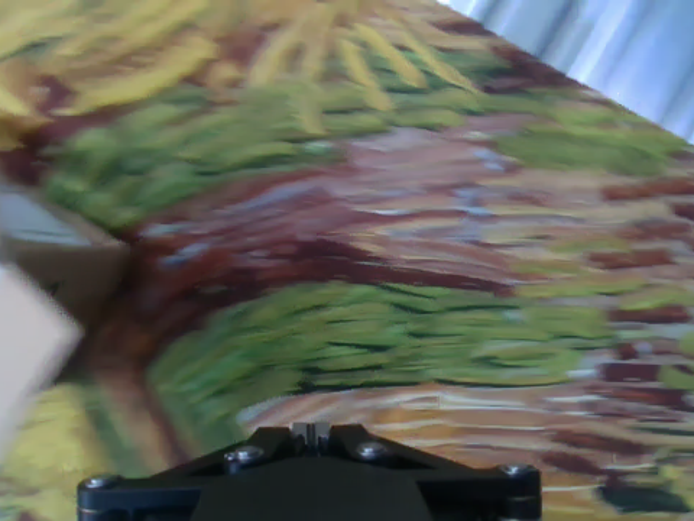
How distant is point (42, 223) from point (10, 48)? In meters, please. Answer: 0.136
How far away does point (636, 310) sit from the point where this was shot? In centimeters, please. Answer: 39.3
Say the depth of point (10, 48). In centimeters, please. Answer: 41.7
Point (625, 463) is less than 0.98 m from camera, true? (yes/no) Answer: yes
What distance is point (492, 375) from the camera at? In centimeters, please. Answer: 40.0
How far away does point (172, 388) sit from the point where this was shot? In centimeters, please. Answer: 41.4
